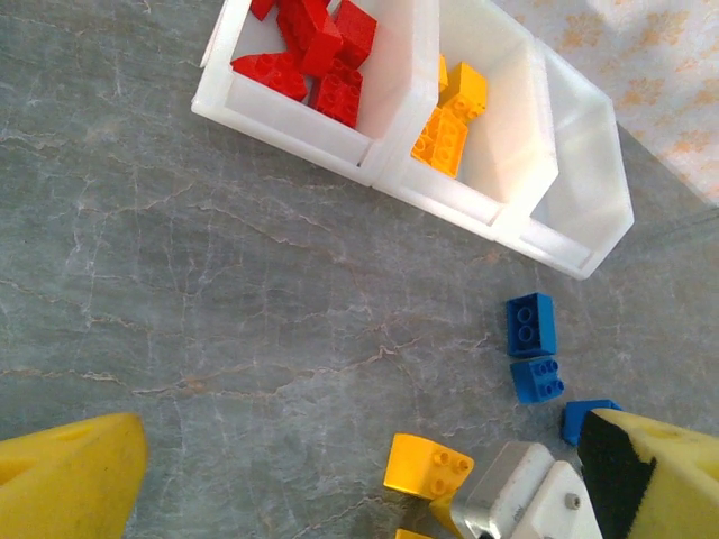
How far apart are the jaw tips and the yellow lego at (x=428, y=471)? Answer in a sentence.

The yellow lego at (x=428, y=471) is located 19.9 cm from the end effector's fingertips.

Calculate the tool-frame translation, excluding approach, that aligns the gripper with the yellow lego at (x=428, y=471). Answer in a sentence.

To center the yellow lego at (x=428, y=471) on the tool axis, the gripper moves 4.2 cm right and 15.4 cm down.

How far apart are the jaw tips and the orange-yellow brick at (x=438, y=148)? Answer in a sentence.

The orange-yellow brick at (x=438, y=148) is located 30.6 cm from the end effector's fingertips.

